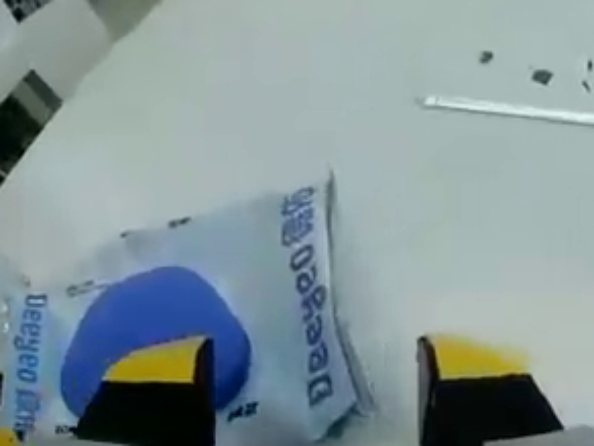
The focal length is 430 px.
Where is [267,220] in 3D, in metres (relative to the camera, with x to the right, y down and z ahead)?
(-0.014, -0.001, 0.206)

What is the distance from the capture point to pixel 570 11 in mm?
201

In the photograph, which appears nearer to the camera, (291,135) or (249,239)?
(249,239)

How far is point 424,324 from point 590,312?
2.56 inches

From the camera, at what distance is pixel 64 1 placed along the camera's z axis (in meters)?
1.487

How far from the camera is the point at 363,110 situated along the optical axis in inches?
9.41

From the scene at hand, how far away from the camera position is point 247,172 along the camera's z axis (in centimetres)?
25.7

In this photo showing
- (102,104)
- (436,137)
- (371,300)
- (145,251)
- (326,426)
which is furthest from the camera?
(102,104)

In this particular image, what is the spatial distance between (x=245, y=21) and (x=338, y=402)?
359 millimetres

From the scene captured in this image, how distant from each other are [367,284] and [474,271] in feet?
0.150

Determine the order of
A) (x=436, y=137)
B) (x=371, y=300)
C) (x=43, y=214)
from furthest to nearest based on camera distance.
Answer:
(x=43, y=214) > (x=436, y=137) > (x=371, y=300)

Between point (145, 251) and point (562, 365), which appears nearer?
point (562, 365)

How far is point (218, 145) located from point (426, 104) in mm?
142

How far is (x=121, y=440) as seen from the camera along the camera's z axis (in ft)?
0.220

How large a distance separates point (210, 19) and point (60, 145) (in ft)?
0.760

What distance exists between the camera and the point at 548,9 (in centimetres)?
21.1

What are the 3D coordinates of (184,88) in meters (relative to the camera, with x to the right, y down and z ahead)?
(-0.103, -0.118, 0.364)

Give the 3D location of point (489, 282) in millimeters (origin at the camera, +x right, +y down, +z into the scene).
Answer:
(74, 25, 155)

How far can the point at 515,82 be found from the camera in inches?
7.73

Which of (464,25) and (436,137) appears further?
(464,25)

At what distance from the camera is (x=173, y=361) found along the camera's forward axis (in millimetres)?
96

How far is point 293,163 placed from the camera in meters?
0.242
